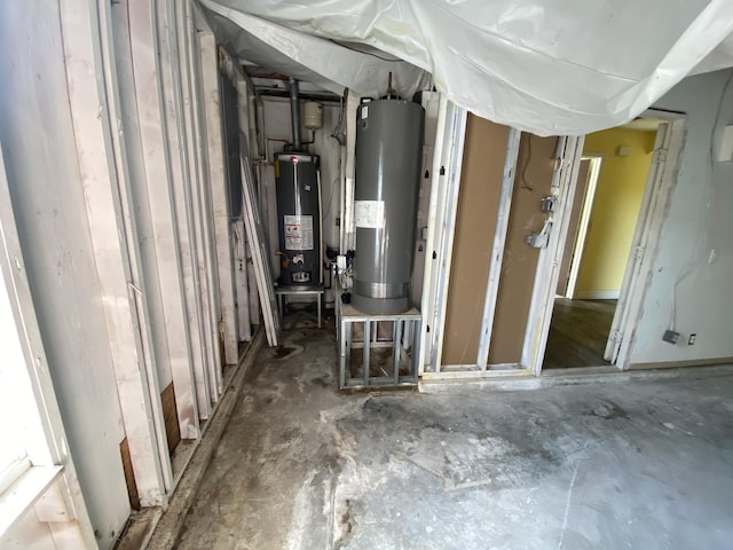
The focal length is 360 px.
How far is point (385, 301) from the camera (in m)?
2.53
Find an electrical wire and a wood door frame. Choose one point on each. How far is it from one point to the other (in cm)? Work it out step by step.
Electrical wire: at (526, 165), depth ≈ 246.9 cm
Wood door frame: at (637, 253), depth ≈ 288.5 cm
Offset across the image ≈ 123.0 cm
Depth offset = 288.5 - 246.9 = 41.6 cm
Straight-line distance = sqrt(offset across the image^2 + depth offset^2) = sqrt(123.0^2 + 41.6^2) = 129.8 cm
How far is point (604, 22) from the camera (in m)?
1.40
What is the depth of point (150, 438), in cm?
159.3
